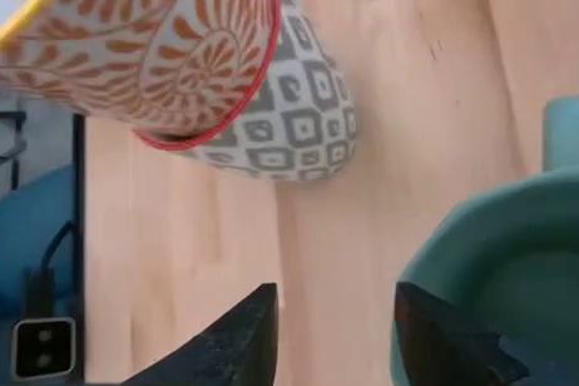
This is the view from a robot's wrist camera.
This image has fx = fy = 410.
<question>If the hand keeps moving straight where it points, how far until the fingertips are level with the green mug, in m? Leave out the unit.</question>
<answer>0.05</answer>
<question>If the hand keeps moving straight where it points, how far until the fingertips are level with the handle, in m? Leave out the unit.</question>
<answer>0.03</answer>
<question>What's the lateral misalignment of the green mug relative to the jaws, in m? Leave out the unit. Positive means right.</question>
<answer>0.10</answer>
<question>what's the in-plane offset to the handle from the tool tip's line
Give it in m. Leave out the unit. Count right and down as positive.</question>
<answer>0.07, -0.04</answer>
